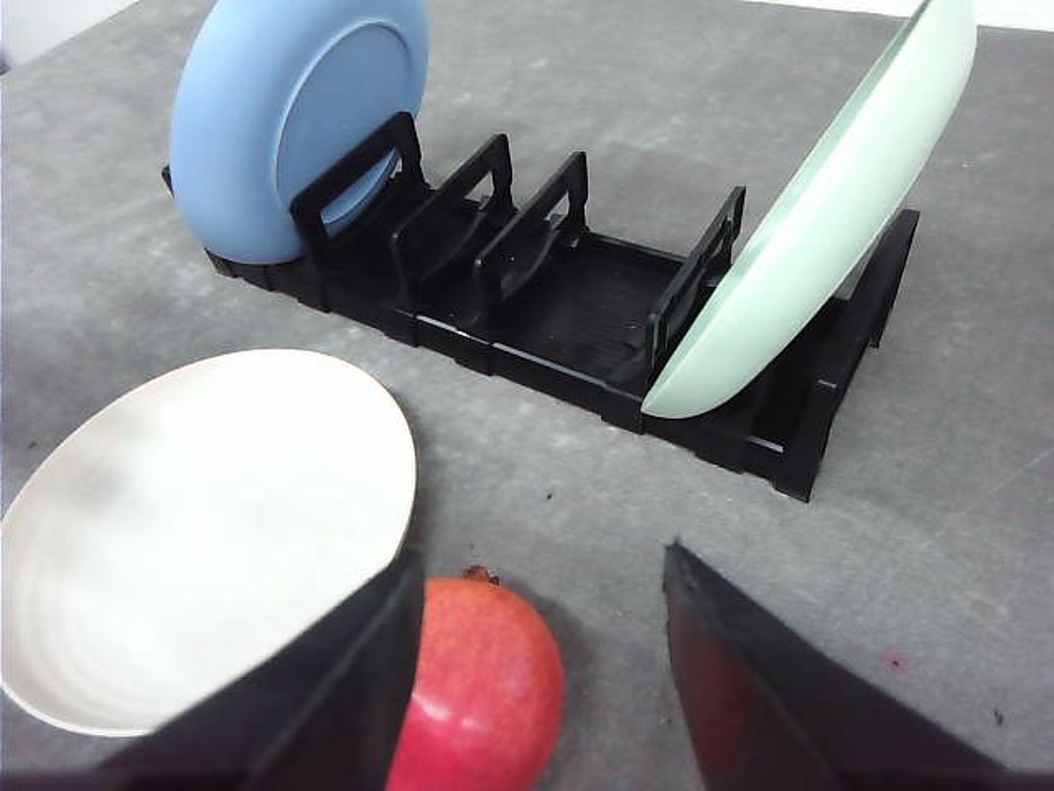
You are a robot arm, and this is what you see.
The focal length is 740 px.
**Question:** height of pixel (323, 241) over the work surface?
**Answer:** 1.8 in

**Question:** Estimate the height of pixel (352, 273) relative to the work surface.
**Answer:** 0.8 in

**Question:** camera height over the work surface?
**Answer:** 11.9 in

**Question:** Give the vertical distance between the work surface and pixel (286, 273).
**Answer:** 0.7 in

